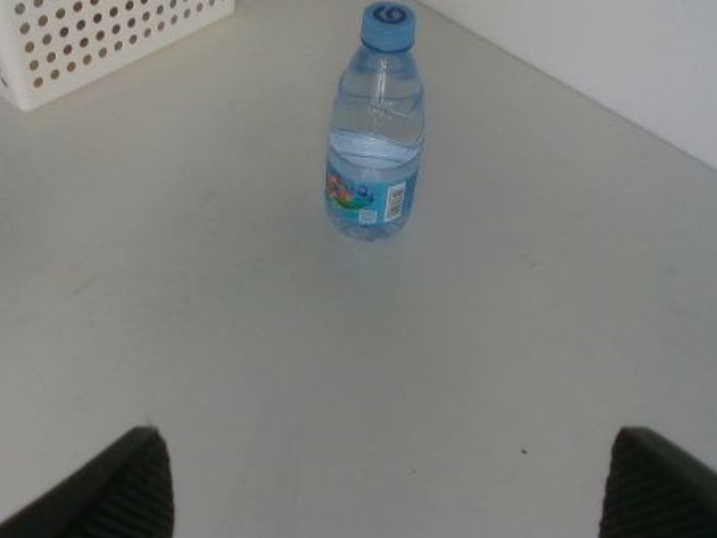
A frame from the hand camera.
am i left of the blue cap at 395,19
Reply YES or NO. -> YES.
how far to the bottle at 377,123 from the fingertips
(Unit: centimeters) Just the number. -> 35.1
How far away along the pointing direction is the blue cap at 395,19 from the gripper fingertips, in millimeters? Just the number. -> 350
